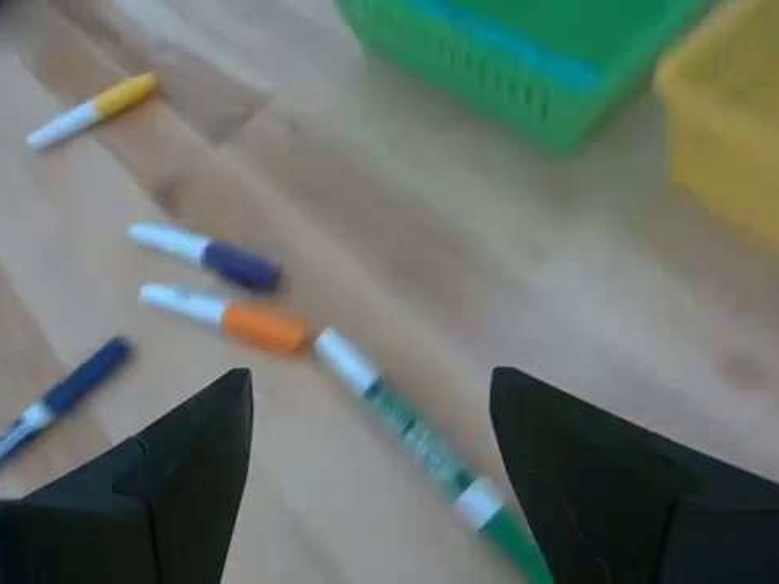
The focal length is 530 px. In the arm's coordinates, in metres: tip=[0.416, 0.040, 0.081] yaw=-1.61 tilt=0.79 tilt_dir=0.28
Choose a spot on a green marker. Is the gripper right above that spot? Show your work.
Green marker: pixel (417, 437)
Where the gripper would land: (424, 433)
Offset right in the image ≈ -0.002 m
Offset up in the image ≈ -0.002 m
Image right, in the arm's axes = (cos(yaw), sin(yaw)) = (cos(-1.61), sin(-1.61)) = (-0.039, -0.999)
Image up, in the arm's axes = (-sin(yaw), cos(yaw)) = (0.999, -0.039)
Move = offset right × image right + offset up × image up = -0.002 × (-0.039, -0.999) + (-0.002) × (0.999, -0.039) = (-0.002, 0.002) m
Goal = tip + move = (0.416, 0.040) + (-0.002, 0.002) = (0.414, 0.042) m
Length of the move = √((-0.002)² + 0.002²) = 0.003 m
Lined up (within 0.02 m)? 0.003 < 0.02, so yes
